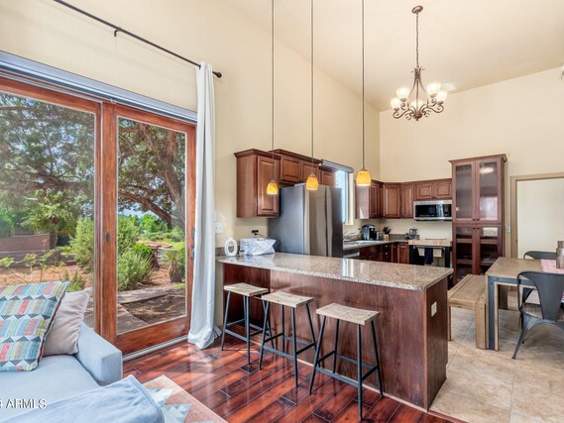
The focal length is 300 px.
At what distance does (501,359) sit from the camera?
2726mm

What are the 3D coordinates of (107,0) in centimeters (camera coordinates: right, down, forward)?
(-154, -187, 271)

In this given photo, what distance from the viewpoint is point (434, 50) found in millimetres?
4522

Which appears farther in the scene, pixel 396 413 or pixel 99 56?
pixel 99 56

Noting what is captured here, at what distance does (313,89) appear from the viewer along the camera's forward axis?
200 inches

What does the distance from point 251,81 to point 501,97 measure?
4841mm

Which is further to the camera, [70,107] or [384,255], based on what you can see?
[384,255]

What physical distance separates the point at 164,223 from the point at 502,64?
5.86 m

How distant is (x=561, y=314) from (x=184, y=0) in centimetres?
486

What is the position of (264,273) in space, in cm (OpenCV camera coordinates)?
(-18, 65, 313)

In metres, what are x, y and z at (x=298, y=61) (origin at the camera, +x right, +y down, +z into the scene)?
(0.28, -2.39, 4.79)

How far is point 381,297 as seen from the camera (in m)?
2.27

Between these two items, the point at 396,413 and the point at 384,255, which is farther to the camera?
the point at 384,255

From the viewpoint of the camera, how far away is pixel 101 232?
2.77 meters

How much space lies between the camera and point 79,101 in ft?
8.77

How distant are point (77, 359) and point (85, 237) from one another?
120cm

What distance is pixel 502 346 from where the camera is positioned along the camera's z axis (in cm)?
300

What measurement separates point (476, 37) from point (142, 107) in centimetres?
454

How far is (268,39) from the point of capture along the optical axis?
168 inches

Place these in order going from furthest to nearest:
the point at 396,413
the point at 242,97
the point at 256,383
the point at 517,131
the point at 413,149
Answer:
the point at 413,149 → the point at 517,131 → the point at 242,97 → the point at 256,383 → the point at 396,413

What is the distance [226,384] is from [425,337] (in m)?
1.56

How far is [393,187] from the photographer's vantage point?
21.9 ft

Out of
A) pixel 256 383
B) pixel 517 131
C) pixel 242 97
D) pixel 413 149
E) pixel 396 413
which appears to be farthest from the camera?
pixel 413 149
